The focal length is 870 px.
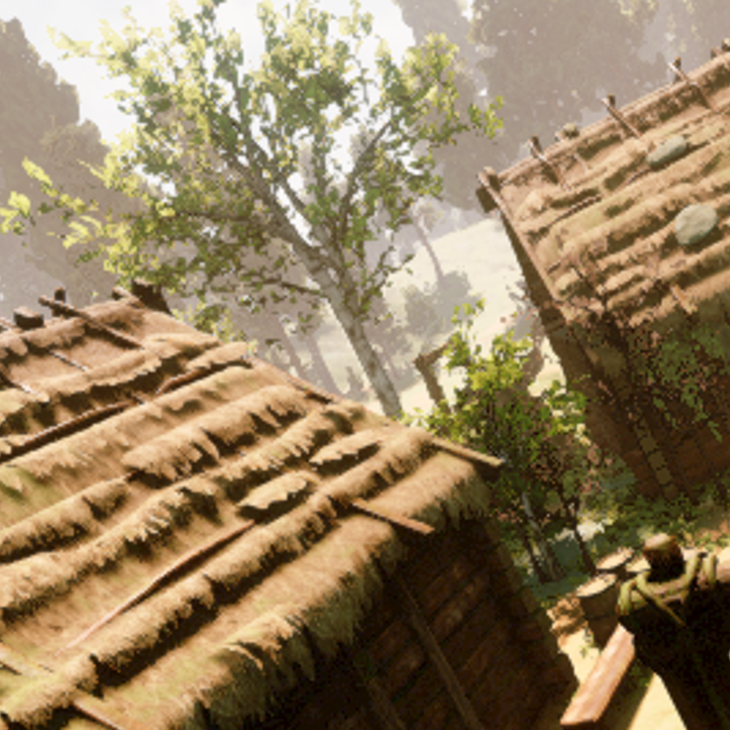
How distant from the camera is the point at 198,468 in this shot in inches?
420

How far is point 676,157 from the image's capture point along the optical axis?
1949 centimetres

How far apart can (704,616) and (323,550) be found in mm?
5906

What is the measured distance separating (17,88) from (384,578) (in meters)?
88.4

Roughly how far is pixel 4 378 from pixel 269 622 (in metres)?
5.14

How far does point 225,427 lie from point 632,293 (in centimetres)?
995

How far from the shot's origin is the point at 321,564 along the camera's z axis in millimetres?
9308

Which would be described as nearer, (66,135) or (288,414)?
(288,414)

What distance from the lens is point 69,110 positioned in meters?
86.0

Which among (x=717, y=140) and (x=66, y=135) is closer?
(x=717, y=140)

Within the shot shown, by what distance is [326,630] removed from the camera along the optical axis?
344 inches

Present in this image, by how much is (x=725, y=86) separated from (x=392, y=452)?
46.3 ft

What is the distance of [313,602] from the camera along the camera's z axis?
345 inches

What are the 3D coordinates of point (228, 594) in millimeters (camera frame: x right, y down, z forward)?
(-1348, 2345, 8732)

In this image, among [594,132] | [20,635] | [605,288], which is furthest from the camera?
[594,132]

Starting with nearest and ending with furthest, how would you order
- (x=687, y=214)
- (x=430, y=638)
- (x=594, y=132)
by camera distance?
(x=430, y=638) < (x=687, y=214) < (x=594, y=132)

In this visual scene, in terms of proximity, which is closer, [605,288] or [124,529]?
[124,529]

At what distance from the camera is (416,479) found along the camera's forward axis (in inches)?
440

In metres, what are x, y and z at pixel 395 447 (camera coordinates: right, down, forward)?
(0.43, 1.13, 11.50)

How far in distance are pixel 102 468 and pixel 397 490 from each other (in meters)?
3.44

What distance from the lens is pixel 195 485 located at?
9.94 metres

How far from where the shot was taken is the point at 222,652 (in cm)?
794

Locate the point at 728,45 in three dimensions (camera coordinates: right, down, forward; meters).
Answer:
(8.47, -7.21, 20.77)
